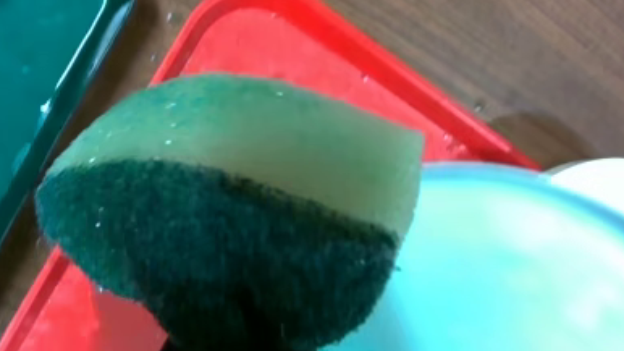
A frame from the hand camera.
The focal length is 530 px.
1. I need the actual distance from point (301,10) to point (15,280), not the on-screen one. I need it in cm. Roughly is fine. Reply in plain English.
The real-world distance between point (301,10) and point (15,280) is approximately 21 centimeters.
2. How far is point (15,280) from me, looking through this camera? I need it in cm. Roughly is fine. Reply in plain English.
Point (15,280) appears at a camera distance of 26 centimeters.
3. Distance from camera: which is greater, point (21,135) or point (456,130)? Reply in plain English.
Checking point (21,135) against point (456,130), the farther from the camera turns out to be point (456,130).
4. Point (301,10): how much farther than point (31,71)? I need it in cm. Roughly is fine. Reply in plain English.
Point (301,10) is more remote from the camera than point (31,71) by 4 centimeters.
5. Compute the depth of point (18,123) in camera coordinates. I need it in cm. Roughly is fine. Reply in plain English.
The depth of point (18,123) is 24 centimeters.
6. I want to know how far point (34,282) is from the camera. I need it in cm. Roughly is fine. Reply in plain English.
Point (34,282) lies at roughly 26 centimeters from the camera.
